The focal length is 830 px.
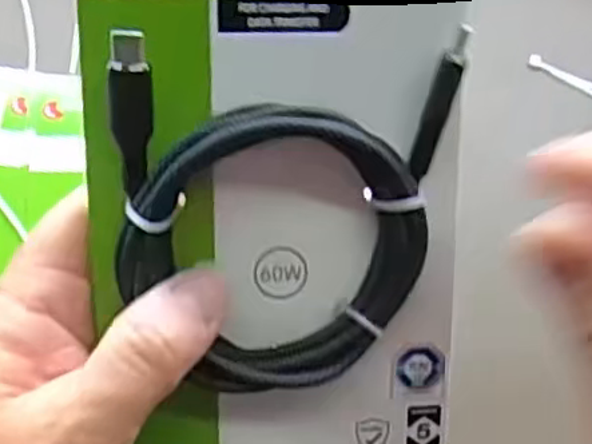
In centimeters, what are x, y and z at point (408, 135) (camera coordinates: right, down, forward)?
(3.0, -2.3, 22.0)

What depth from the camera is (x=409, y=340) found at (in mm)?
239

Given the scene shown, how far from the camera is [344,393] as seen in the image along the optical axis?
24.1cm

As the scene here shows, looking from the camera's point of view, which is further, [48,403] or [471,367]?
[471,367]

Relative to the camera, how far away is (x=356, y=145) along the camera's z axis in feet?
0.693

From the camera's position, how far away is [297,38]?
215 mm

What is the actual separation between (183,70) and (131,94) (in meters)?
0.016

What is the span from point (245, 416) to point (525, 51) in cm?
22.6

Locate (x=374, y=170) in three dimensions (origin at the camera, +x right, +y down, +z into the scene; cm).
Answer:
(2.0, -1.3, 21.5)

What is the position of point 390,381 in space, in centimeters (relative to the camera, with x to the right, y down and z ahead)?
(2.7, 4.6, 24.2)

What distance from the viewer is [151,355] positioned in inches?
7.75

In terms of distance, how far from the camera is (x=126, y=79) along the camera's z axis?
8.04 inches

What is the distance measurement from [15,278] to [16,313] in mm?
11

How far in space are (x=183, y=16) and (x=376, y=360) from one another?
4.28 inches

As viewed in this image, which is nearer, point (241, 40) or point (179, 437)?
point (241, 40)

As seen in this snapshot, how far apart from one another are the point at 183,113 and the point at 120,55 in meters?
0.023

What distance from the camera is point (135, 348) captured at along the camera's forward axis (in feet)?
0.646

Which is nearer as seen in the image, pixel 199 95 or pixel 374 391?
pixel 199 95

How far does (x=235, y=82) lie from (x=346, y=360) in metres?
0.080

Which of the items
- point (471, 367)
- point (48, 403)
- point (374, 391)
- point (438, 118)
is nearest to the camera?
point (48, 403)

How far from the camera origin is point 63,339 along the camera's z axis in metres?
0.210

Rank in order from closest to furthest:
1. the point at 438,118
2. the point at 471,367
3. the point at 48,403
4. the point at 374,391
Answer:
the point at 48,403
the point at 438,118
the point at 374,391
the point at 471,367

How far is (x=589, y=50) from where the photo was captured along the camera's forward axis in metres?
0.381
